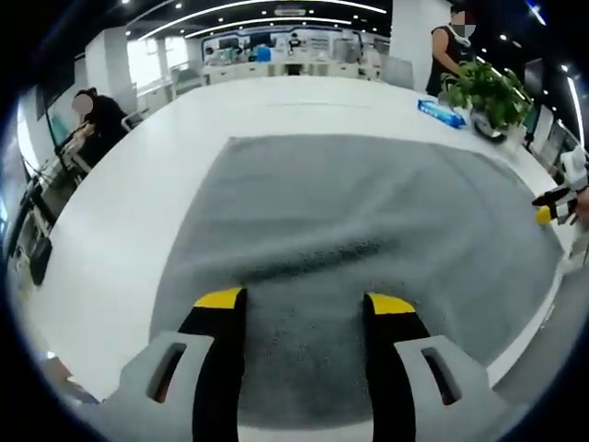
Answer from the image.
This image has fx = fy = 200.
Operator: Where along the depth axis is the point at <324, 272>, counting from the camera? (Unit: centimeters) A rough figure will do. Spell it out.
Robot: thirteen centimetres
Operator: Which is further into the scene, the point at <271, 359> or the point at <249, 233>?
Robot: the point at <249, 233>
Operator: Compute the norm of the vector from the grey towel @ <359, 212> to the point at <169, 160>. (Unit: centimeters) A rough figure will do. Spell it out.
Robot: twenty-eight centimetres
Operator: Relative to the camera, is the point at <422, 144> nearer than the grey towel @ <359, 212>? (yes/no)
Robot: no
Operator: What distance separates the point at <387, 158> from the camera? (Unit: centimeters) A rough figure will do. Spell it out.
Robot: twenty-five centimetres
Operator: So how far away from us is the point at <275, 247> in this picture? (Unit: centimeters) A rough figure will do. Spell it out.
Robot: fifteen centimetres
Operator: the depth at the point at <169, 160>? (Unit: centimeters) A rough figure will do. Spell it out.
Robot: twenty-five centimetres
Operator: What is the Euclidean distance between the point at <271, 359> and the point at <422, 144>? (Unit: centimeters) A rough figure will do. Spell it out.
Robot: thirty-eight centimetres
